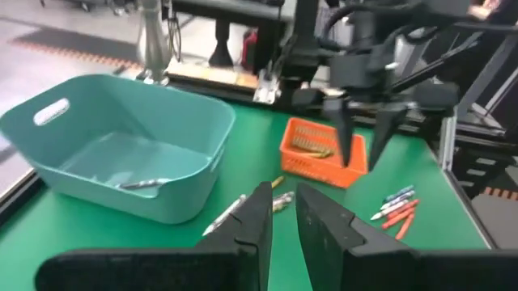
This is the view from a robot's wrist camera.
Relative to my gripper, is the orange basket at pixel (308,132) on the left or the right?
right
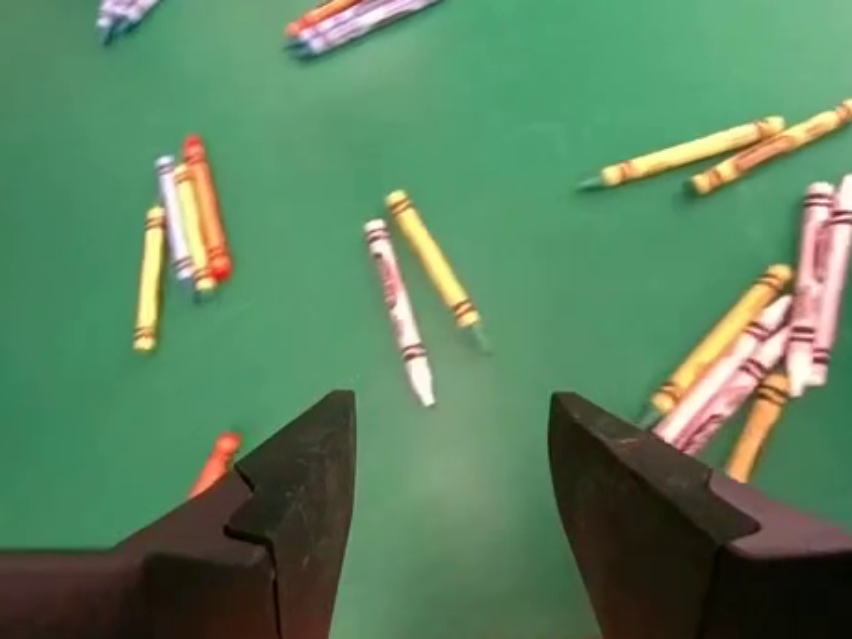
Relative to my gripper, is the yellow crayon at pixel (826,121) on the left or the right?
right
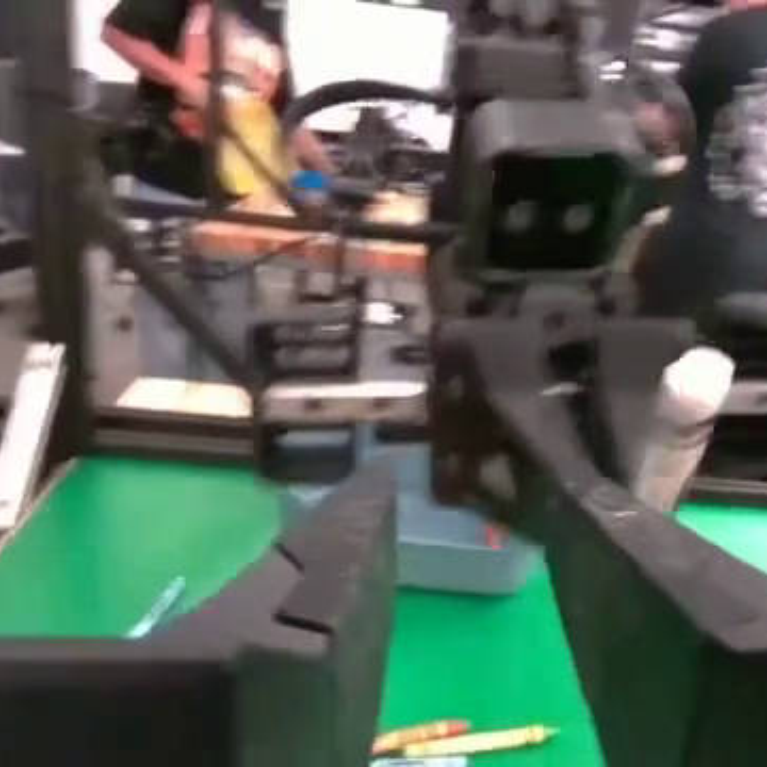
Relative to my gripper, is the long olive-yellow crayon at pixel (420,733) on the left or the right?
left
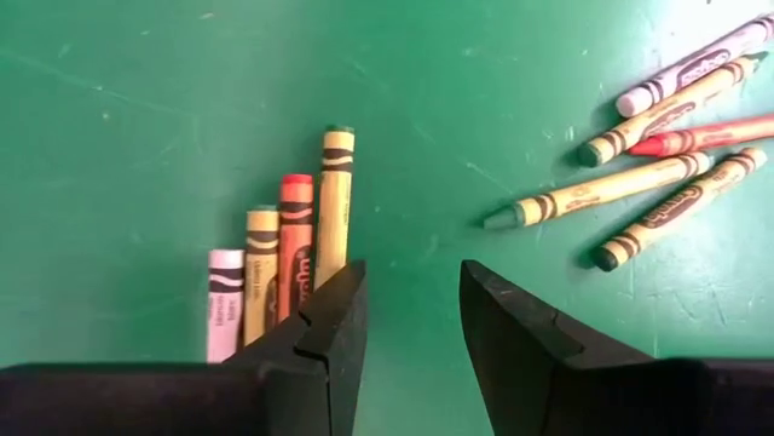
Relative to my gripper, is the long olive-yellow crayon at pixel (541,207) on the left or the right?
right
